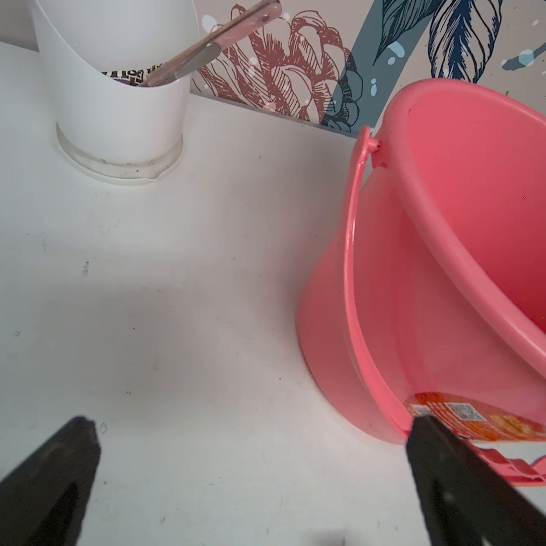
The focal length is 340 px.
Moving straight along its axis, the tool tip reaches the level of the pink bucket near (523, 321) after 0.03 m.
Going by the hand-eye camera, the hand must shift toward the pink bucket up.
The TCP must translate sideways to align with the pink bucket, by 0.09 m to the right.
